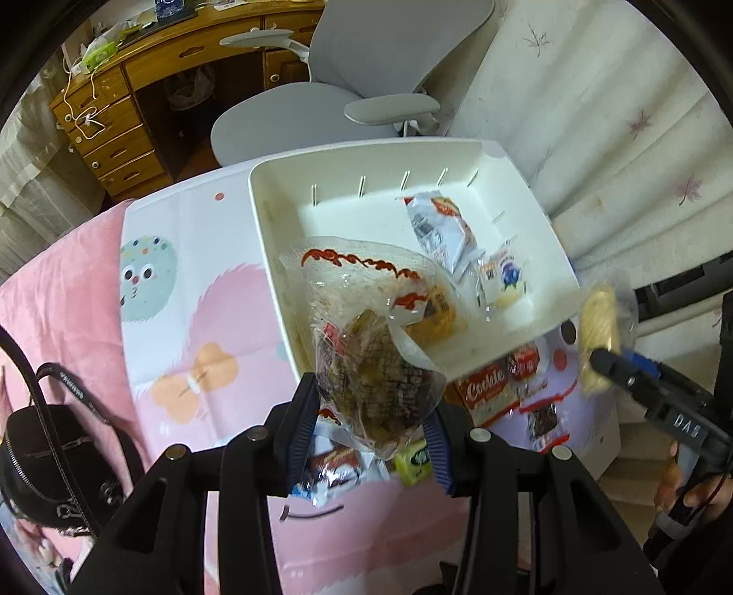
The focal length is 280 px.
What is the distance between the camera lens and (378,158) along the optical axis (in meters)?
0.28

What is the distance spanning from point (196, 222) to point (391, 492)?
0.39 metres

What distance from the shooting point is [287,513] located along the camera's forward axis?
22.9 centimetres

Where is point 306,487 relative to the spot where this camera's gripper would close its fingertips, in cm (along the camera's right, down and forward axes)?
(-5.6, 13.4, 9.7)

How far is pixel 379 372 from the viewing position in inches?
3.67

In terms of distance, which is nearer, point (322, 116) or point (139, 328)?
point (139, 328)

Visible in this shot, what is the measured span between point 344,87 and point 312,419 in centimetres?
92.7

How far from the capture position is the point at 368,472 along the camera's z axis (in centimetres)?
23.8

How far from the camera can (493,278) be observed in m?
0.29

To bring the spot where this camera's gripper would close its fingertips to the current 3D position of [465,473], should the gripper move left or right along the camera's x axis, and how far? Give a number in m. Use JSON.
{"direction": "right", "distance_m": 0.028}

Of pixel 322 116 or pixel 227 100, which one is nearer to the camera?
pixel 322 116

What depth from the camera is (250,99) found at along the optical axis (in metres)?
0.62

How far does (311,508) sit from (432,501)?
0.13m

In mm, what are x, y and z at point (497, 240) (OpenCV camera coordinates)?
(188, -99, 360)

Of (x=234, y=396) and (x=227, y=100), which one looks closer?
(x=234, y=396)

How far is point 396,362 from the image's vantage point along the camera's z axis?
93 millimetres

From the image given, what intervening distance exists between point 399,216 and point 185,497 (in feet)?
1.14

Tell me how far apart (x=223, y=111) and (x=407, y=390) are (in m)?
1.59

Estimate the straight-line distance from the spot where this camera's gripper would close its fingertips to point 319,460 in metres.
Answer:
0.17

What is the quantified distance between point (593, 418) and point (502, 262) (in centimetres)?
31.4

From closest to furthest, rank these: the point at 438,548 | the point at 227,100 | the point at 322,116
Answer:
the point at 438,548 < the point at 322,116 < the point at 227,100

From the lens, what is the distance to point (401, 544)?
0.23 m

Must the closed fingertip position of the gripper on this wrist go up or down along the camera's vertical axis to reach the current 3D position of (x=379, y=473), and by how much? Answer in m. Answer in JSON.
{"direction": "down", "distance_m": 0.123}

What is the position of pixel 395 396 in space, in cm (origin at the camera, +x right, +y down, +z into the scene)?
(1.1, 3.0, 9.4)

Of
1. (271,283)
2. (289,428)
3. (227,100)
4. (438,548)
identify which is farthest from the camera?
(227,100)

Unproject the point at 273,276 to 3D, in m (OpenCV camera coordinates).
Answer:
(-0.071, -0.027, 0.209)

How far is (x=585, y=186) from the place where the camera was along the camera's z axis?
32.6cm
